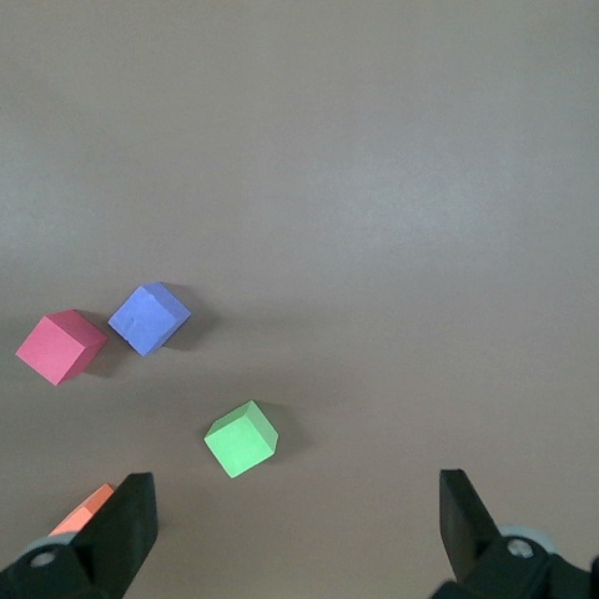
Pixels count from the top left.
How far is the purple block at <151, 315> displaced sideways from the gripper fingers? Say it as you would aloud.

left nineteen centimetres

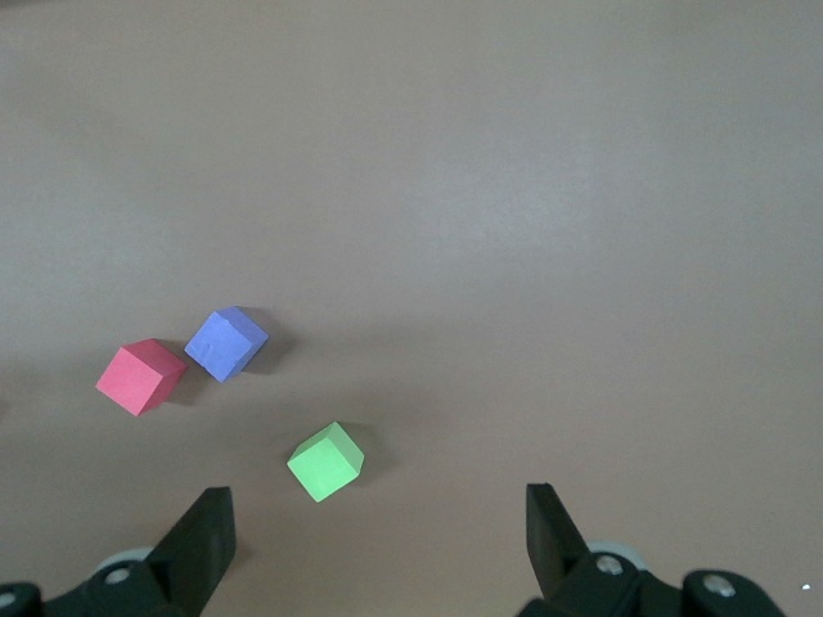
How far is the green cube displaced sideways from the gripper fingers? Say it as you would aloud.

left nine centimetres

